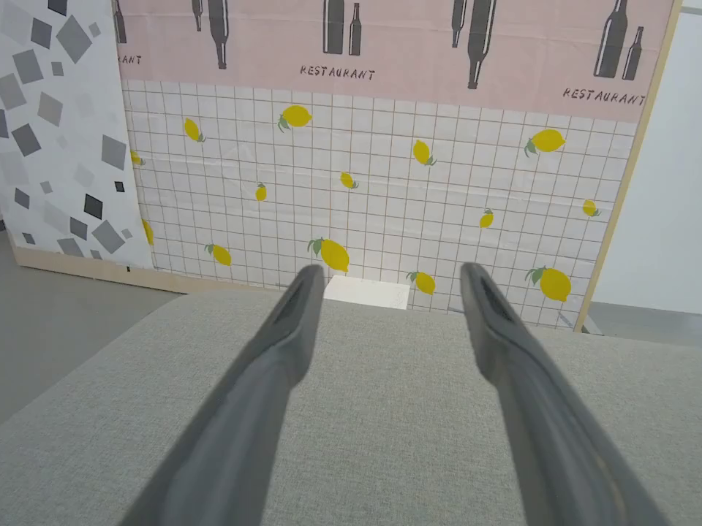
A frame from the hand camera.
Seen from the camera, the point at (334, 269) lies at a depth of 39 inches.
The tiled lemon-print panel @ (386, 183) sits 34 inches from the camera.
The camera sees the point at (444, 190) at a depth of 33 inches.
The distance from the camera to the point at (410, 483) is 10 inches.
